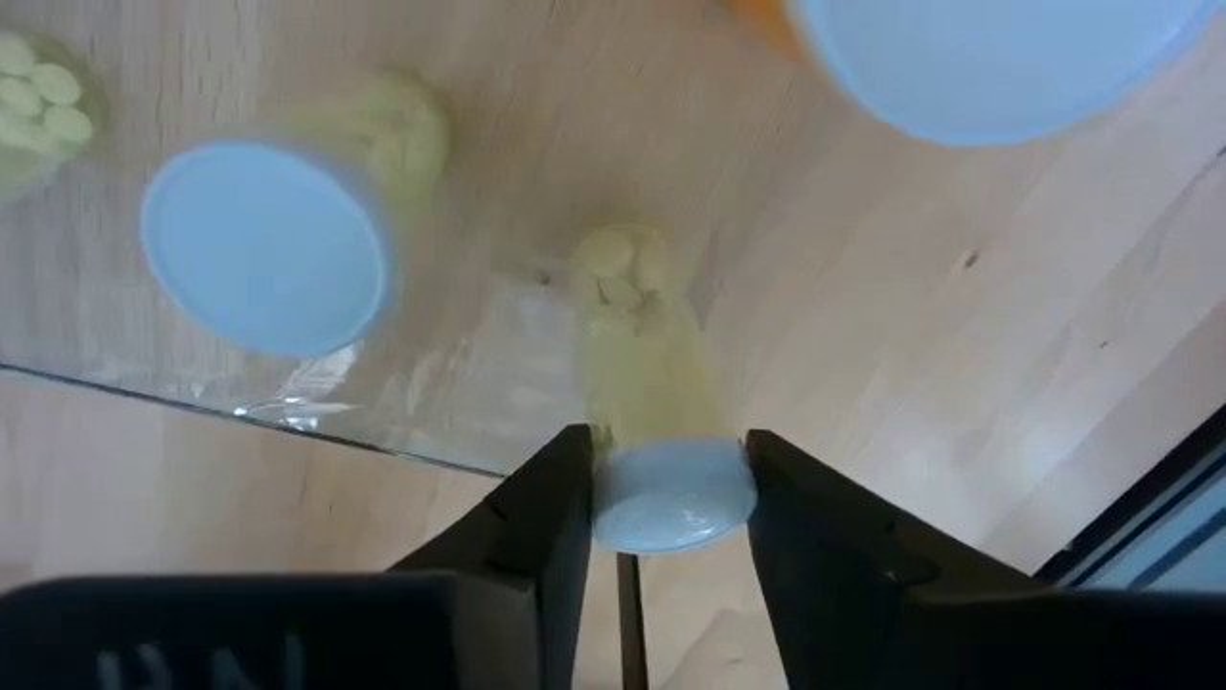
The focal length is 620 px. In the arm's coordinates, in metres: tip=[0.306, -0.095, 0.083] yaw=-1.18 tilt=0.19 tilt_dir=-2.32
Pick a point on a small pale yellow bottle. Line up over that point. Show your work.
Small pale yellow bottle: at (652, 414)
Where the gripper would land: (676, 460)
Gap right in the picture ≈ -0.005 m
Gap up in the picture ≈ 0.013 m
Picture right, in the arm's axes = (cos(yaw), sin(yaw)) = (cos(-1.18), sin(-1.18)) = (0.381, -0.925)
Picture up, in the arm's axes = (-sin(yaw), cos(yaw)) = (0.925, 0.381)
Move = gap right × picture right + gap up × picture up = -0.005 × (0.381, -0.925) + 0.013 × (0.925, 0.381) = (0.010, 0.010) m
Target = tip + move = (0.306, -0.095) + (0.010, 0.010) = (0.316, -0.085) m
Length of the move = √(0.010² + 0.010²) = 0.014 m
Lined up already (within 0.02 m)? 0.014 < 0.02, so yes
